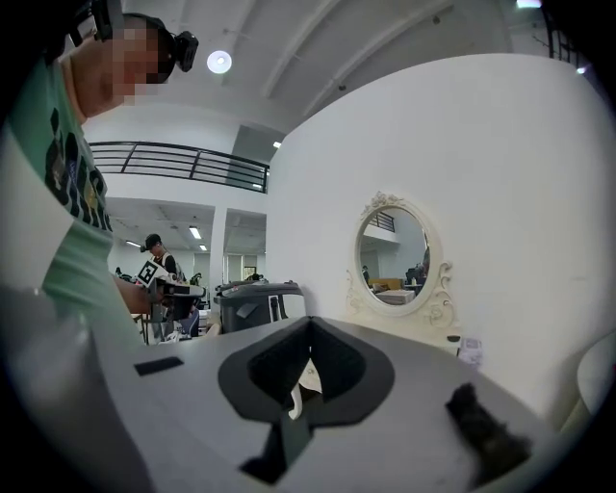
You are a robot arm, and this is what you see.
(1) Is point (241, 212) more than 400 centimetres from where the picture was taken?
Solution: no
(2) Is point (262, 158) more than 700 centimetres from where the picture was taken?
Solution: no
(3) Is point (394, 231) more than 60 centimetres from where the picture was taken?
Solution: yes
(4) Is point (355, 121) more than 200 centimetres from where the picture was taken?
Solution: no
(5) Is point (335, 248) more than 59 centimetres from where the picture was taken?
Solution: yes
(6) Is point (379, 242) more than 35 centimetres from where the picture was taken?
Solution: yes
